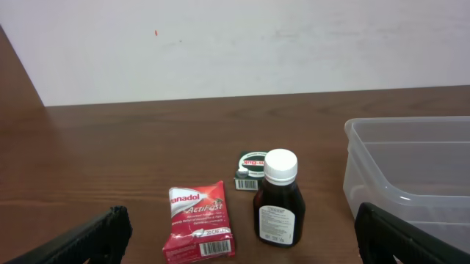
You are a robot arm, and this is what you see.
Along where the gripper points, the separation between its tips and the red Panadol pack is 3.7 in.
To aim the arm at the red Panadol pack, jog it 1.4 in left and 5.1 in down.
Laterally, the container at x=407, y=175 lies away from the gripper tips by 9.2 in right.
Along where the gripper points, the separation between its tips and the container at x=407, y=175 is 7.6 in.
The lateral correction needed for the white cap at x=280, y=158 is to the right.
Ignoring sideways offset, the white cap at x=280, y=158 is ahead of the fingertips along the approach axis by 4.4 in.
